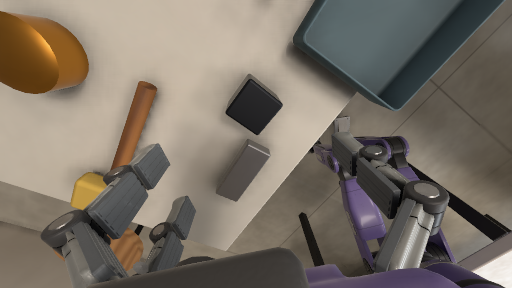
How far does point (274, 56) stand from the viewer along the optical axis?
0.282m

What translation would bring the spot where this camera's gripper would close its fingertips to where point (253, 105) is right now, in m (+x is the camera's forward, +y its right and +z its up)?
(0.100, -0.002, 0.068)

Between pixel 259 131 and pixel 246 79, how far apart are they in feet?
0.246

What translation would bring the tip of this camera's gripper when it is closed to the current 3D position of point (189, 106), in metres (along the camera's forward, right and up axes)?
(0.156, -0.109, 0.078)

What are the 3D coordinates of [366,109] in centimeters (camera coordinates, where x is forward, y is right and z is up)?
(118.0, 70.2, 21.9)

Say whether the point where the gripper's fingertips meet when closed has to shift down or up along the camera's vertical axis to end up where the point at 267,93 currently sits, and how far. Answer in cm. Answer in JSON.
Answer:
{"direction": "up", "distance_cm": 8.3}

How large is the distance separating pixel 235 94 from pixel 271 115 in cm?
6.2

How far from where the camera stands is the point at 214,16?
0.255 meters

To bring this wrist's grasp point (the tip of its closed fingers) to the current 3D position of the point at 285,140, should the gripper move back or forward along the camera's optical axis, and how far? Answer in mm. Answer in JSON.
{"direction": "forward", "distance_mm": 195}

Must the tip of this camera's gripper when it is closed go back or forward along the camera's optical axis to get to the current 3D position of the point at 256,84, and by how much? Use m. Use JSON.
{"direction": "forward", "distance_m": 0.089}

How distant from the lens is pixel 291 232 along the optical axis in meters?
1.688

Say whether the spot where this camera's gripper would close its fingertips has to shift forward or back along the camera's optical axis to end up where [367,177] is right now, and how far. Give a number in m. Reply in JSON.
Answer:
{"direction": "back", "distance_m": 0.048}

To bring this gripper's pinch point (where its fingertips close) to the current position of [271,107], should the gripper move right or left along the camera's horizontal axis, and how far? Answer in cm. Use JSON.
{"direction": "right", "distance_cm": 2.3}

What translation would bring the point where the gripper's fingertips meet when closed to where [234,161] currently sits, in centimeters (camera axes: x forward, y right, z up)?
(19.1, -3.8, -1.7)

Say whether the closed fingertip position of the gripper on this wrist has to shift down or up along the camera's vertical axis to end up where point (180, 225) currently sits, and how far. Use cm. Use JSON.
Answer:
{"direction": "down", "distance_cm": 4.7}

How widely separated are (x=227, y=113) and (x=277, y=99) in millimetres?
72

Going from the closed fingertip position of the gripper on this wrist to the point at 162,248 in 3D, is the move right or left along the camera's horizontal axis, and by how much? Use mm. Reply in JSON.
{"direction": "left", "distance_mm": 59}

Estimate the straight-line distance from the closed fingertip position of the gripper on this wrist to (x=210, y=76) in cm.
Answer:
19.5

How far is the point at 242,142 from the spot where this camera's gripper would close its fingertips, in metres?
0.195

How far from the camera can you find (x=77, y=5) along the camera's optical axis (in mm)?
242
